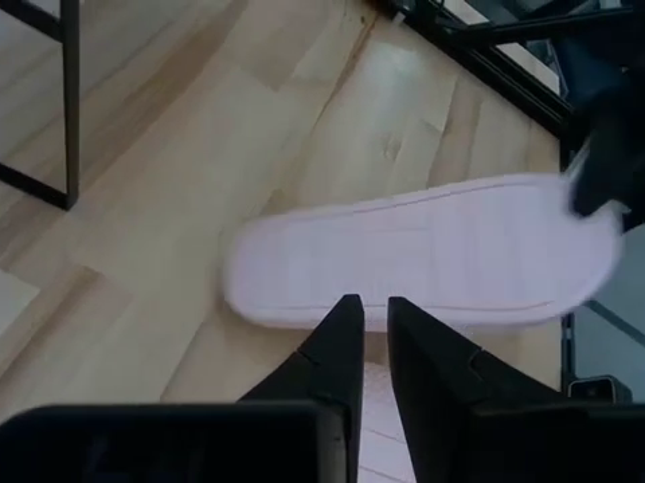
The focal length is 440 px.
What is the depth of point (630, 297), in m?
2.279
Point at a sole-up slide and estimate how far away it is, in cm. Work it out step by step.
Pixel: (476, 247)
Edge pixels: (226, 261), (620, 245)
Size in pixels = √((620 - 226)² + (261 - 245)²) = 394 px
Actual size ≈ 25.5 cm
Distance from the camera = focal length × actual size / size in pixels = 440 × 25.5 / 394 = 28.5 cm
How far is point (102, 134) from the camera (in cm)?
32.4
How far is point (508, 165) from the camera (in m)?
0.574
